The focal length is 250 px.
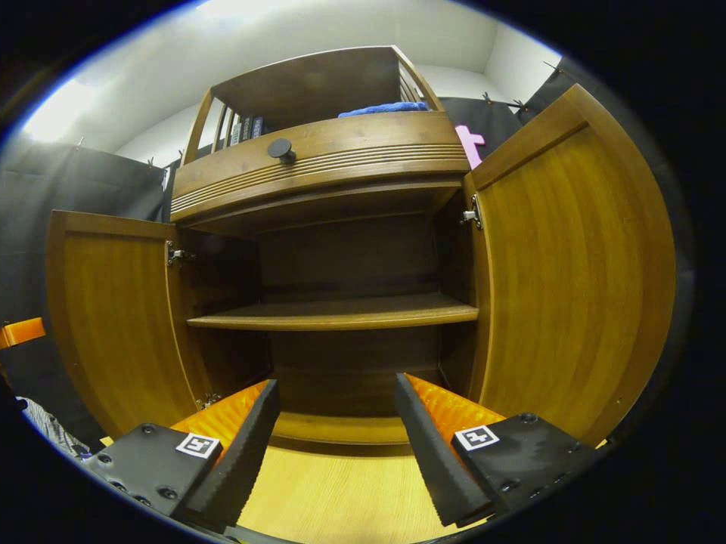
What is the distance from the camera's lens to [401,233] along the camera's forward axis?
0.841 ft

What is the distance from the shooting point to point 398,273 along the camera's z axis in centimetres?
25.8

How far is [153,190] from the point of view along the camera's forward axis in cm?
39.6

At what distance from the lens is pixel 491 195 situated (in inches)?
3.67

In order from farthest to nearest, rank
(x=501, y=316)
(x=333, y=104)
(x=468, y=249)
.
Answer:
(x=333, y=104) → (x=468, y=249) → (x=501, y=316)

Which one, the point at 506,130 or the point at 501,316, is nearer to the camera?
the point at 501,316

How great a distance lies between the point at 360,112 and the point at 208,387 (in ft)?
0.891

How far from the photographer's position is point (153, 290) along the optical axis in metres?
0.119

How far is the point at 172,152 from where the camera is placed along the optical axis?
425 millimetres

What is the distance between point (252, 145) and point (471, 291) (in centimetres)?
17.6

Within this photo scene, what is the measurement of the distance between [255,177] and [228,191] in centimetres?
2.1

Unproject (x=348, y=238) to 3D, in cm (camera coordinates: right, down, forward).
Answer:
(-1.6, -4.2, 26.1)

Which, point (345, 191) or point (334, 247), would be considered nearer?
point (345, 191)

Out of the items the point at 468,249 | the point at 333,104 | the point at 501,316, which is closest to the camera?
the point at 501,316

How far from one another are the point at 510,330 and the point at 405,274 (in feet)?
0.561

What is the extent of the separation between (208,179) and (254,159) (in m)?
0.039

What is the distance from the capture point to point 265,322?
14.2 centimetres

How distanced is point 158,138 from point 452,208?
77.2 cm

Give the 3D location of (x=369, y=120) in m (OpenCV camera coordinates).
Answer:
(0.008, -0.105, 0.123)

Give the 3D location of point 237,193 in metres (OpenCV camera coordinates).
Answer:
(-0.078, -0.057, 0.131)

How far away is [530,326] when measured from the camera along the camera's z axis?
7.4cm

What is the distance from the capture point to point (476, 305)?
12.5cm
